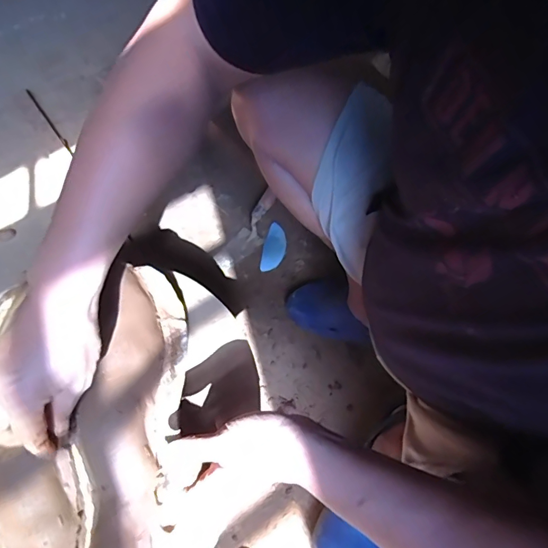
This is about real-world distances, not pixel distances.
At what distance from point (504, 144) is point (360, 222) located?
0.319m

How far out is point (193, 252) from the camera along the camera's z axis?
937 mm

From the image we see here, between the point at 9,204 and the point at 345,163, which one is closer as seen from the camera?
the point at 345,163

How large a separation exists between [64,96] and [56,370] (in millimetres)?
1256

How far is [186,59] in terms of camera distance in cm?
33.3

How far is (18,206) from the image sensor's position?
1.036 metres

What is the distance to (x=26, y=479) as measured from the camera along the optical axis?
39.0 centimetres

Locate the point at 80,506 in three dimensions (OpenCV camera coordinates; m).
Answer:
(-0.187, 0.225, 0.409)

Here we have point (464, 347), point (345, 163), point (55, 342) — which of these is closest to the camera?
point (464, 347)

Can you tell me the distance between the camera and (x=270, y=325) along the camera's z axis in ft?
2.829

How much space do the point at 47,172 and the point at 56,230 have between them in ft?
2.845

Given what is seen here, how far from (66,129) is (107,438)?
40.81 inches

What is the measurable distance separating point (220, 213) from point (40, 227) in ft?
1.436

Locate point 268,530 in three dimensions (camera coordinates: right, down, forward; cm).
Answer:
(-0.8, 40.7, 67.3)

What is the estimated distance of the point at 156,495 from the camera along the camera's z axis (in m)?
0.407

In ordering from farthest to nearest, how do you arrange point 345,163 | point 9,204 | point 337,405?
1. point 9,204
2. point 337,405
3. point 345,163

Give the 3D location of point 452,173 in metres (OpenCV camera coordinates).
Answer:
(0.109, -0.061, 0.256)

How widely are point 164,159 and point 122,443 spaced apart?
0.267 m

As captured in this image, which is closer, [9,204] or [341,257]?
[341,257]

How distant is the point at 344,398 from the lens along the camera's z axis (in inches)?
30.45

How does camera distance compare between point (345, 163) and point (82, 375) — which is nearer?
point (82, 375)

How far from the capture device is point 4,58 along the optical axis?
143.5 cm

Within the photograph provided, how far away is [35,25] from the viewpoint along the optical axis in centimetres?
140.6
